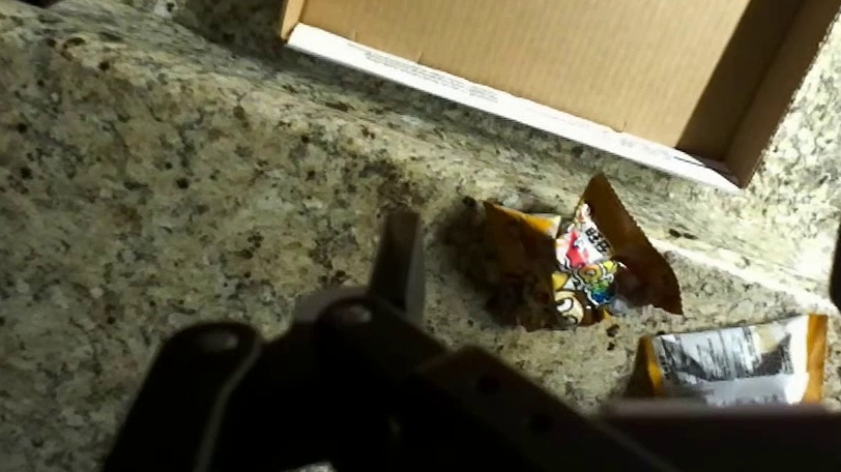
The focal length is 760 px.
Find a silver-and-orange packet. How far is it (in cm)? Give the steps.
Position in the image: (735, 357)
Edges: (636, 363), (826, 358)
Span in pixels = √((826 - 636)² + (363 - 358)²) = 190 px
Physical span ≈ 11.6 cm
Depth = focal length × physical span / span in pixels = 760 × 11.6 / 190 = 46.4 cm
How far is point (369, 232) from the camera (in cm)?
42.7
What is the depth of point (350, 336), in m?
0.109
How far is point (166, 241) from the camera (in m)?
0.419
